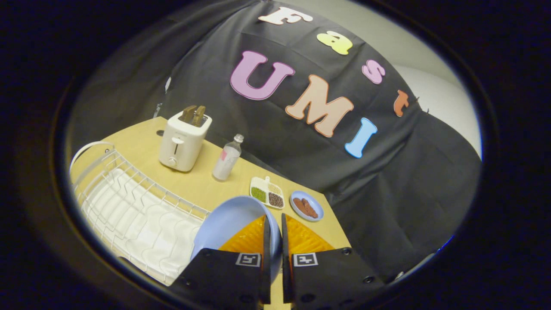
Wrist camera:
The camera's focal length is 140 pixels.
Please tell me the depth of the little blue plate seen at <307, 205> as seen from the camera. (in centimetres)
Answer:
59.6 centimeters
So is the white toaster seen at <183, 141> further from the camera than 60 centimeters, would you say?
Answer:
no
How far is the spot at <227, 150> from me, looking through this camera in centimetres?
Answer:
41.3 centimeters
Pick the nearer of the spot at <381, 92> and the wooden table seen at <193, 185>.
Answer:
the wooden table seen at <193, 185>
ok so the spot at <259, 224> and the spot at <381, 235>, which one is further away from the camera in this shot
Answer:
the spot at <381, 235>
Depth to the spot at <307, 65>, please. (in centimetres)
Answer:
58.4 centimeters
